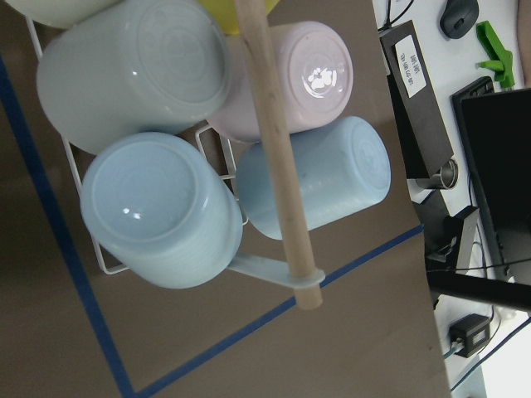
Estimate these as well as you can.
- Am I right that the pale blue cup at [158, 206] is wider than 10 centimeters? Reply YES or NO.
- NO.
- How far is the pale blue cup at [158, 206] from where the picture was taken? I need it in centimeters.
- Roughly 16 centimeters.
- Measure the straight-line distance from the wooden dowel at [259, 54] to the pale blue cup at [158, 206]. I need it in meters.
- Roughly 0.08 meters.
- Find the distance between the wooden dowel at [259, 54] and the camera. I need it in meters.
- Roughly 0.17 meters.
